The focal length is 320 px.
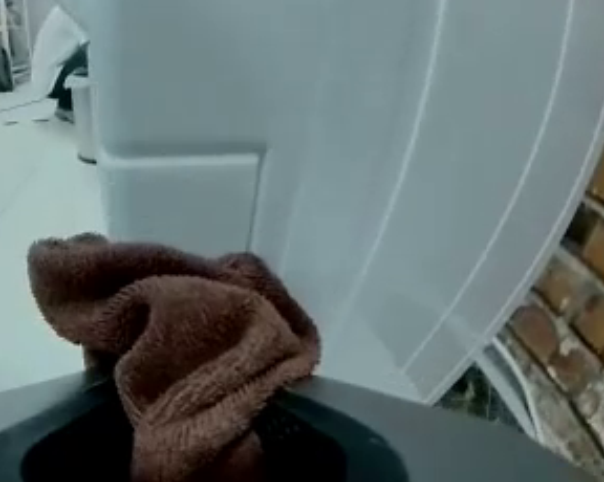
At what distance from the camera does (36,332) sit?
37.8 cm

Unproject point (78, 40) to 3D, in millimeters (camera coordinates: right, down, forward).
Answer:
(-924, -899, 991)

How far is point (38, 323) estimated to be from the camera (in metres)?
0.389

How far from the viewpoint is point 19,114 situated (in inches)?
50.04

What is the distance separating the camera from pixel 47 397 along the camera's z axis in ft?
0.191

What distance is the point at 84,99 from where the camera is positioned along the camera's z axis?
77.8cm

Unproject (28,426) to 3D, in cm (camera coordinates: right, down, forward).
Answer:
(-5.3, 4.2, 4.6)

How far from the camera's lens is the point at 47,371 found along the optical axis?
0.337 metres

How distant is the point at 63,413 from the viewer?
55mm

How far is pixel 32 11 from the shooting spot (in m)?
2.037

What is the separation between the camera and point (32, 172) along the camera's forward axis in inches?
30.18

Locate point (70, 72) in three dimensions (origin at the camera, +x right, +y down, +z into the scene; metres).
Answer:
(-0.999, -0.776, 1.044)
